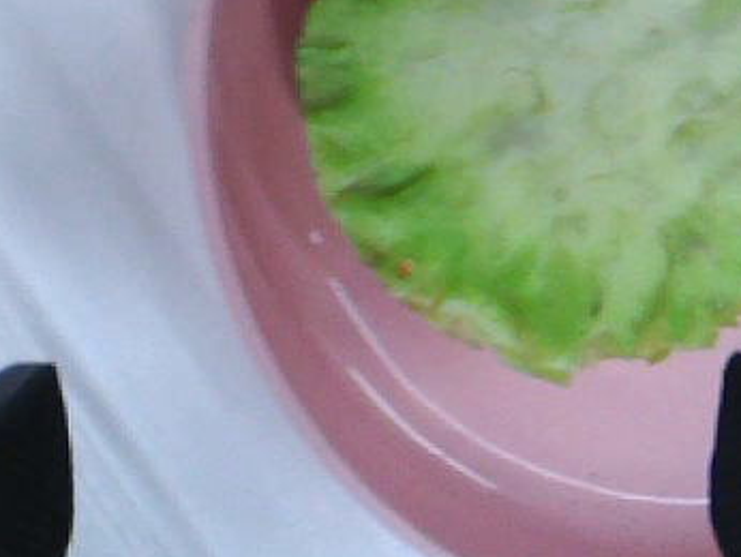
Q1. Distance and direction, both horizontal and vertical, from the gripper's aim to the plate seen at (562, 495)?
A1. Right 3.9cm, down 7.9cm

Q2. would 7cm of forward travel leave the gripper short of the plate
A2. Yep

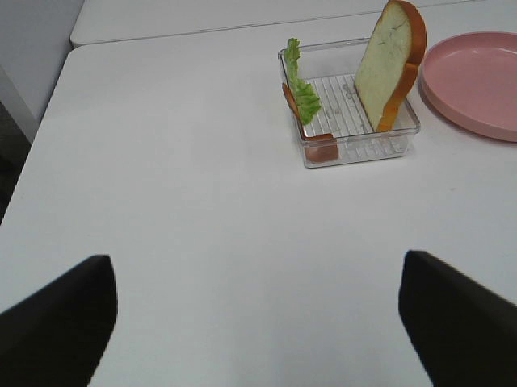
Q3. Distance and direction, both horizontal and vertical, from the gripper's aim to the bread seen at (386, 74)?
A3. Right 15.6cm, up 1.8cm

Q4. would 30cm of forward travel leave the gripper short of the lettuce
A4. Yep

